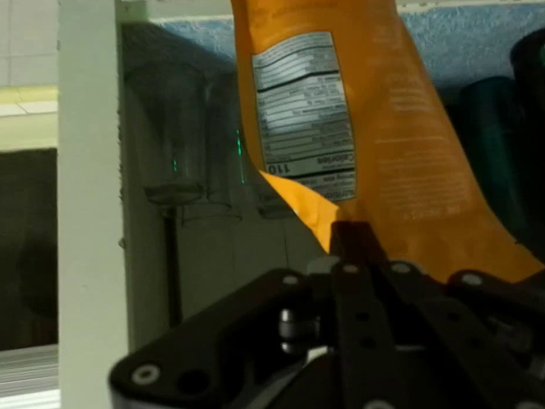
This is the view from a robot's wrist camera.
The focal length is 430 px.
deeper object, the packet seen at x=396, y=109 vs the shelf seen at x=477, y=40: shelf
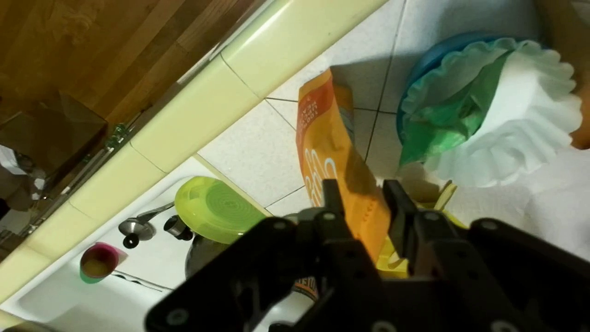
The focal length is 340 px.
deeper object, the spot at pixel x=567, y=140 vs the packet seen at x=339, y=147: spot at pixel x=567, y=140
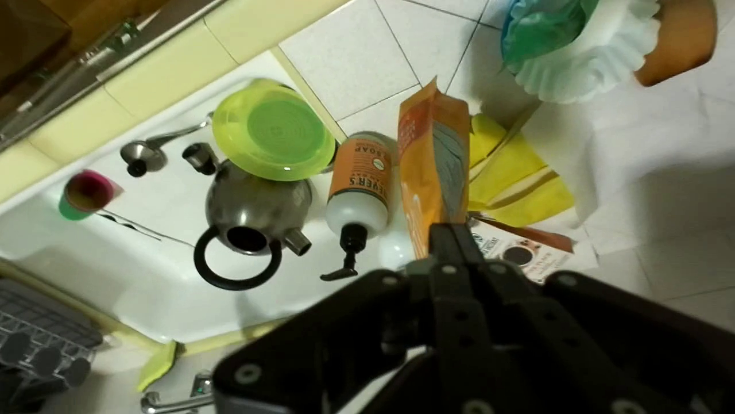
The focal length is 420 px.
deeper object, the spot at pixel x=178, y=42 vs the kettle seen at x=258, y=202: kettle seen at x=258, y=202
